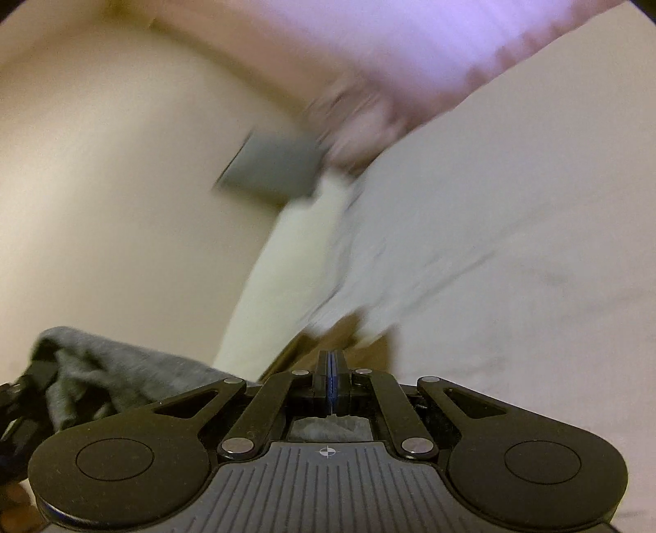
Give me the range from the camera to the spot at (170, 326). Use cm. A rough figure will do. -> approx. 95 cm
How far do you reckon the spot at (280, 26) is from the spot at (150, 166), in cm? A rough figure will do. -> approx. 102 cm
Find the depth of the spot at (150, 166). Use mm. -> approx. 1041 mm
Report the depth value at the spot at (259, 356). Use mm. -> approx. 869 mm
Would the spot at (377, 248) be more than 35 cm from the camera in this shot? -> yes
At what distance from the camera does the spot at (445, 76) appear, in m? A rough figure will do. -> approx. 1.23 m
